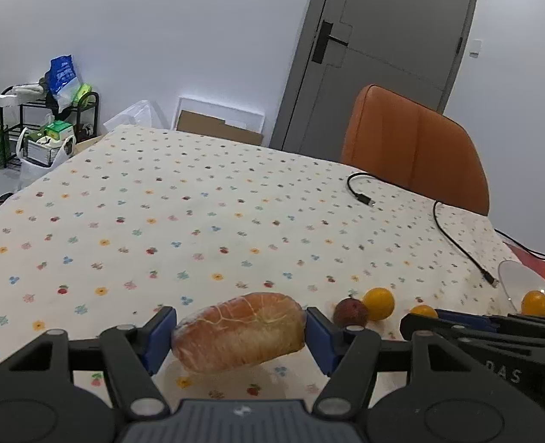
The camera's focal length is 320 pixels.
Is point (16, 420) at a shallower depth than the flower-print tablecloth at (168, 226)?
yes

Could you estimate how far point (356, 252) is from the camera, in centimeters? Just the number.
29.9

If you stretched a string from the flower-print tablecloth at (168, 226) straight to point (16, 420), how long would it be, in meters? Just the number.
0.218

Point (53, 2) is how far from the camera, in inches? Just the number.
45.9

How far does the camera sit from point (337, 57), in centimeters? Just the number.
144.0

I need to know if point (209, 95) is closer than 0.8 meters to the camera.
no

